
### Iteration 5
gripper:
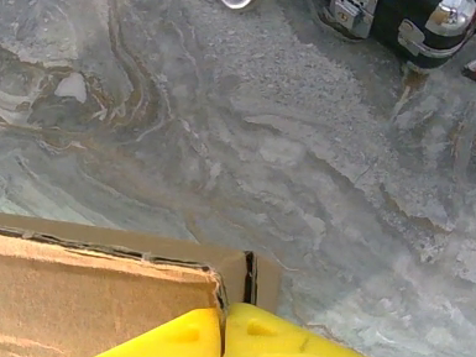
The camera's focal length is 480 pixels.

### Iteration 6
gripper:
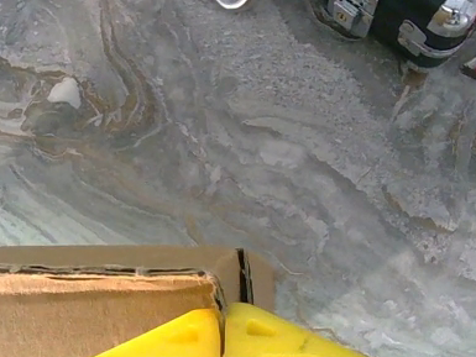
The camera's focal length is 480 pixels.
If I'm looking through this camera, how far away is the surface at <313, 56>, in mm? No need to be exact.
Somewhere near 270mm.
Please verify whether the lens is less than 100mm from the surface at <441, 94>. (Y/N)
N
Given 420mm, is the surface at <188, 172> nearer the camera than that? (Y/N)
Y
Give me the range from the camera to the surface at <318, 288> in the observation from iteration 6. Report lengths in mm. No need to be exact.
The depth is 247mm.
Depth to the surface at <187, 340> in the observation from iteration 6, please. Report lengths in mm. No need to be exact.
Close to 75mm.
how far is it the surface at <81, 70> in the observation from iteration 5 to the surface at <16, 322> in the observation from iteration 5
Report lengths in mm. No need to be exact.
About 207mm.
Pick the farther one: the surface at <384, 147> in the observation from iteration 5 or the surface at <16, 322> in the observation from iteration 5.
The surface at <384, 147> in the observation from iteration 5 is the farther one.
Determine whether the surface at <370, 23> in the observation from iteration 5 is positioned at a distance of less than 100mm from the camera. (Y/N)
N
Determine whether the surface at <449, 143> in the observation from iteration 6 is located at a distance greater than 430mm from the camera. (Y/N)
N
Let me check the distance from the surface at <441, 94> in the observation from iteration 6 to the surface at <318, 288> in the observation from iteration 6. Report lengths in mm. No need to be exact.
It comes to 121mm.
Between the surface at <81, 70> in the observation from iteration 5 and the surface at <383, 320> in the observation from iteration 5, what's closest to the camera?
Closer: the surface at <383, 320> in the observation from iteration 5
